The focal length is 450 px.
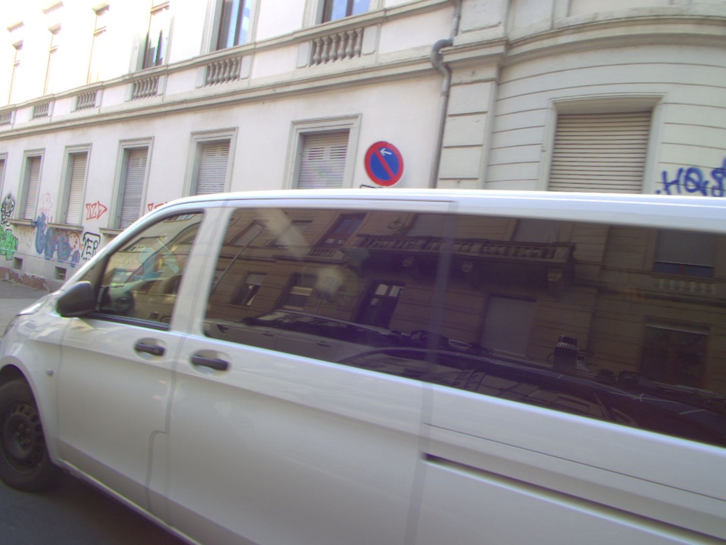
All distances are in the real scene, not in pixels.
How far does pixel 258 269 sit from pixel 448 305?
2.56 feet

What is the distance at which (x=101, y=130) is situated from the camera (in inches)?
444

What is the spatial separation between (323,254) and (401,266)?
0.99 feet

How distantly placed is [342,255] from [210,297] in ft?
2.14

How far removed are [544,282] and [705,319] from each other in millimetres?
381

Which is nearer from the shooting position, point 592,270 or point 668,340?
point 668,340

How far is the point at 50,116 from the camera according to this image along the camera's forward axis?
13108mm

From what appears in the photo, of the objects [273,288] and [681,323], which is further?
[273,288]

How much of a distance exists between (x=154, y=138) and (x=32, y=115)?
270 inches

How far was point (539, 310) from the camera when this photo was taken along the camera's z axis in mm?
1211

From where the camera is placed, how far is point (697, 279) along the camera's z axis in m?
1.11

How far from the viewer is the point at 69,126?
40.1 feet

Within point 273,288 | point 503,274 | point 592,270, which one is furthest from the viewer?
point 273,288

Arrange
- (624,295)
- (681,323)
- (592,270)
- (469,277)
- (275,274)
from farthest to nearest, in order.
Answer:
(275,274) > (469,277) > (592,270) > (624,295) > (681,323)

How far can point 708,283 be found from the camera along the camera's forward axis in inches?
42.3

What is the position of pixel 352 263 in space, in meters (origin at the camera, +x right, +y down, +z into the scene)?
(-0.04, -0.03, 1.63)

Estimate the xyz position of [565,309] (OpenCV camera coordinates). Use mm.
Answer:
(563, 98, 1224)

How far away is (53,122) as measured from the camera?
1283cm

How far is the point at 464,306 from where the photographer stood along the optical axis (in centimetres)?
134

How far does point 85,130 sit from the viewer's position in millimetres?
11796

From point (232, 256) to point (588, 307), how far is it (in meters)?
1.49

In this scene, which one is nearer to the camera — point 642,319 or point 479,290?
point 642,319

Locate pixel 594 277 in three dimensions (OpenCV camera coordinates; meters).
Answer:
(0.64, 0.01, 1.21)
